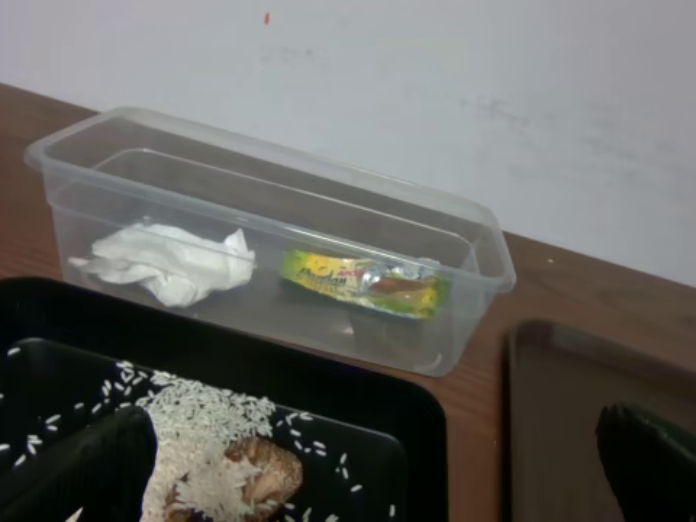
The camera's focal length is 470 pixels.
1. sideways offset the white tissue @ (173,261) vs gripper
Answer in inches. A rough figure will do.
5 to the left
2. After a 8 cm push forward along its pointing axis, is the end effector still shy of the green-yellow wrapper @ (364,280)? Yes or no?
yes
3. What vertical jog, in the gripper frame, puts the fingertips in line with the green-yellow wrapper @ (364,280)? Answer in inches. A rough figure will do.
3 down
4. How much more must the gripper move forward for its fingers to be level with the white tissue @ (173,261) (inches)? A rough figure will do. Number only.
8
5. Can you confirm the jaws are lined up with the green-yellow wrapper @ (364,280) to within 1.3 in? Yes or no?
no
